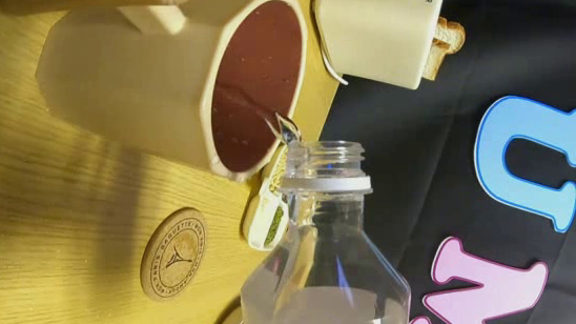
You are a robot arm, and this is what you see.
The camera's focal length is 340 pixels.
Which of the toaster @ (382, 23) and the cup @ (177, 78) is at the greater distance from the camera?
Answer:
The toaster.
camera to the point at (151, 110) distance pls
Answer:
9 cm.
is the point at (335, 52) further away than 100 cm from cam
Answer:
No.
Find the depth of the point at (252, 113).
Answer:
14 cm.
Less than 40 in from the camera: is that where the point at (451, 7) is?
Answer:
Yes.
